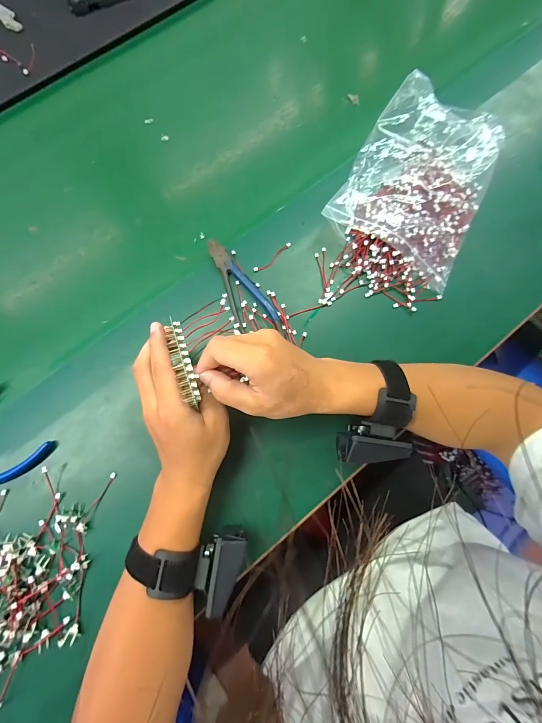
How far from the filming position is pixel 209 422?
271 mm

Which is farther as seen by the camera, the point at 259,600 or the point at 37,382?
the point at 259,600

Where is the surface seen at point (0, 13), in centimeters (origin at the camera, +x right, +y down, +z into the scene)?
(-42.2, -54.2, 48.2)

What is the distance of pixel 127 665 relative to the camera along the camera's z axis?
9.27 inches

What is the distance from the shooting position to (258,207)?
0.411m

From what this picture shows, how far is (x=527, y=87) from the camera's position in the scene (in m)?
0.432

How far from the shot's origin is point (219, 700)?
365mm

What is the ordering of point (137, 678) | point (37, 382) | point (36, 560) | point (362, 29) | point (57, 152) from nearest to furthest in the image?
point (137, 678), point (36, 560), point (37, 382), point (57, 152), point (362, 29)

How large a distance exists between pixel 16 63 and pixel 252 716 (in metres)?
0.942

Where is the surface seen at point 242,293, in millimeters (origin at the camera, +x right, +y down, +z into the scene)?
(-33, -81, 367)

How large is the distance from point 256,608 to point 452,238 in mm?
551

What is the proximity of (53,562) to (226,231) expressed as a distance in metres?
0.408

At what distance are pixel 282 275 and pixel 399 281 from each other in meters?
0.141

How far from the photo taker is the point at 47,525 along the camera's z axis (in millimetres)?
313

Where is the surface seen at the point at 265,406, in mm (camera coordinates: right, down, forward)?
(-4, 37, 254)

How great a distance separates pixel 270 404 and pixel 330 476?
0.447 ft

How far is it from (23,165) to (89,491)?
0.460 m

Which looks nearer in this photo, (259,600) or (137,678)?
(137,678)

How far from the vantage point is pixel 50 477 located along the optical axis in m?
0.324

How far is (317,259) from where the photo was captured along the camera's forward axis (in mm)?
377

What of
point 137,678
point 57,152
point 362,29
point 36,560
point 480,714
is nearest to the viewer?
point 480,714

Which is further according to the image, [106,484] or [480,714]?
[106,484]

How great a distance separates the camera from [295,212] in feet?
1.303
